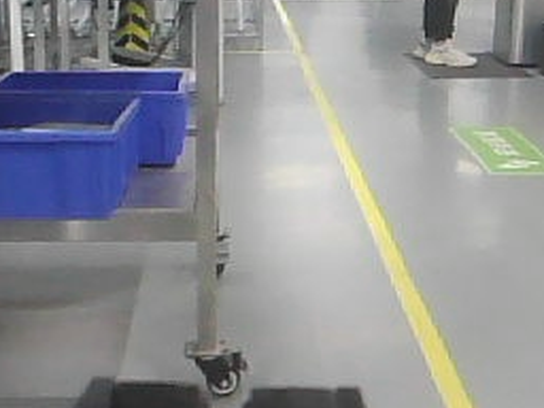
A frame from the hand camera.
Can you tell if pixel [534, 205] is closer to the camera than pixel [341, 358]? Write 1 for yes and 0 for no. 0
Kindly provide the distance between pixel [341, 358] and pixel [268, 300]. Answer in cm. 34
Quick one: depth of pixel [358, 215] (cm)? 318
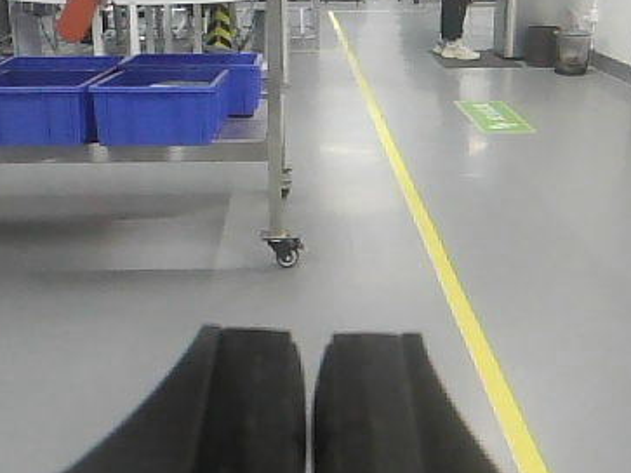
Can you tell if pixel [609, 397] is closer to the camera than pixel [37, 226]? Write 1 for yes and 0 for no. 1
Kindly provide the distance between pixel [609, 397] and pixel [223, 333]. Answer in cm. 190
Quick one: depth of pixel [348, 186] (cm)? 324
